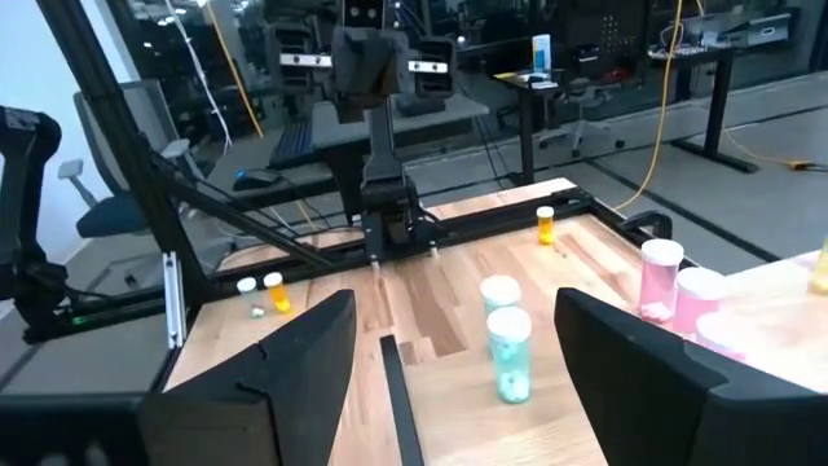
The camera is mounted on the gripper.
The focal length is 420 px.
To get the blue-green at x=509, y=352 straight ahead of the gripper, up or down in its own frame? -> down
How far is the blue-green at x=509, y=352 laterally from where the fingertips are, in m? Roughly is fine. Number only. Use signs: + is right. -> +0.04
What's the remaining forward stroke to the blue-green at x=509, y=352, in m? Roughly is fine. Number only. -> 0.12
